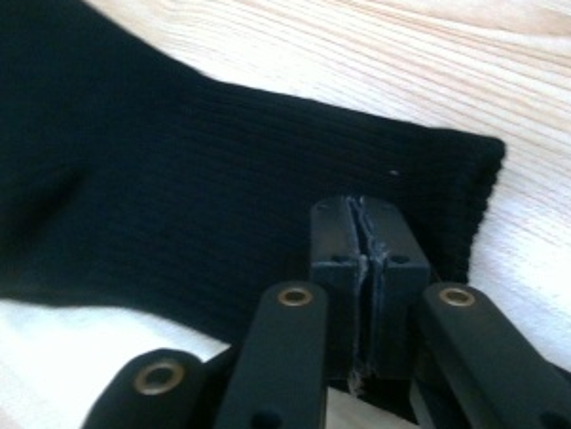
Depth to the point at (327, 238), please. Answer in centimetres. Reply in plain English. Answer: In camera coordinates, the point at (327, 238) has a depth of 8.6 cm.
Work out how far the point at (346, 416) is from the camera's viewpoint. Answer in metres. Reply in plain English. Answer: The point at (346, 416) lies at roughly 0.098 m from the camera.
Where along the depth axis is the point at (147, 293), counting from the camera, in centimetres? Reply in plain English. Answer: Along the camera's viewing axis, the point at (147, 293) is 10.1 cm out.
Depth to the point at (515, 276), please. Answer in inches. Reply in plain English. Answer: The depth of the point at (515, 276) is 4.4 in.
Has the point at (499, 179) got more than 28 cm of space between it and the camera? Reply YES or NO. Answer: NO.
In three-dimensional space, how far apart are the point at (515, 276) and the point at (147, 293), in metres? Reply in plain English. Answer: The actual distance between the point at (515, 276) and the point at (147, 293) is close to 0.097 m.
